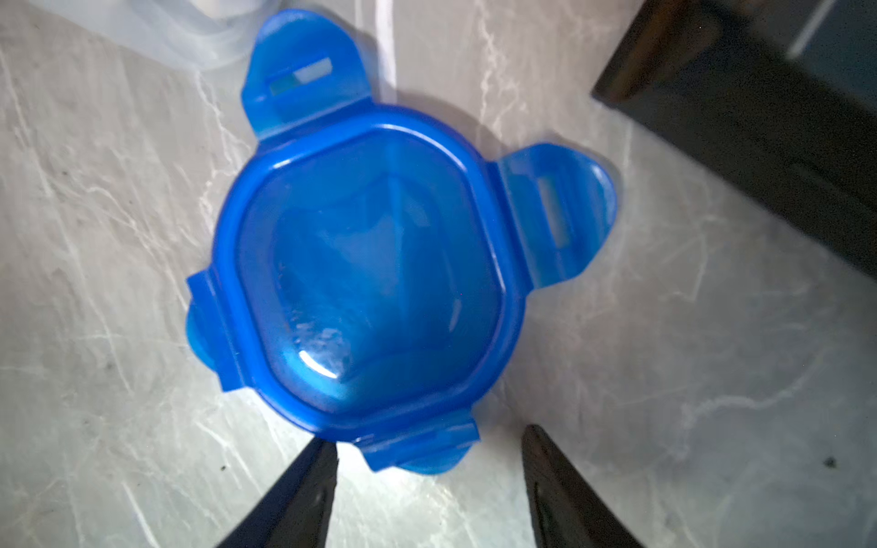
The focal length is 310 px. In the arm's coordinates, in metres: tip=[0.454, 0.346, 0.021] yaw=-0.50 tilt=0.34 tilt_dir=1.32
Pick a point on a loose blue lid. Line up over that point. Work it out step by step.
Loose blue lid: at (371, 276)
Spot straight below the gripper: (430, 442)
Offset right in the image ≈ -0.017 m
Offset up in the image ≈ 0.049 m
Image right, in the arm's axes = (cos(yaw), sin(yaw)) = (cos(-0.50), sin(-0.50)) = (0.878, -0.479)
Image up, in the arm's axes = (-sin(yaw), cos(yaw)) = (0.479, 0.878)
Move = offset right × image right + offset up × image up = -0.017 × (0.878, -0.479) + 0.049 × (0.479, 0.878) = (0.009, 0.051) m
Goal = tip + move = (0.454, 0.346) + (0.009, 0.051) = (0.463, 0.397) m
Distance to move = √(0.009² + 0.051²) = 0.052 m
Lined up already (within 0.02 m)? 0.052 ≥ 0.02, so no
